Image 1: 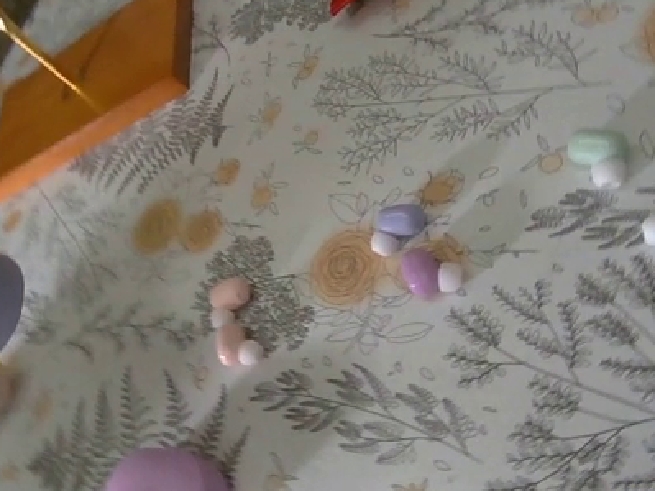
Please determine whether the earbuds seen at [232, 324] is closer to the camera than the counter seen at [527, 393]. No.
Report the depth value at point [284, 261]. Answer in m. 0.326m.
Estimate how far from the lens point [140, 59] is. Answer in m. 0.465m.
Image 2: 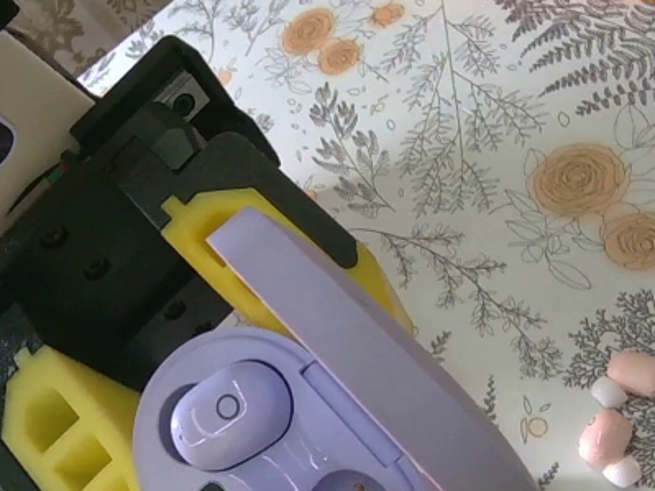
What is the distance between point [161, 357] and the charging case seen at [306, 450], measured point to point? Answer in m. 0.081m.
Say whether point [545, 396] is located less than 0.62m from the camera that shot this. Yes.
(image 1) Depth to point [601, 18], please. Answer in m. 0.300m.
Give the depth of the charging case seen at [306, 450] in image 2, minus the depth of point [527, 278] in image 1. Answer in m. -0.157m.
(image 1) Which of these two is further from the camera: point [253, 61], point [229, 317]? Point [253, 61].
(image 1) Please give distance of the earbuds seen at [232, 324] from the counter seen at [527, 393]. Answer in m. 0.141m.
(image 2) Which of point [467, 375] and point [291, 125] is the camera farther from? Point [291, 125].
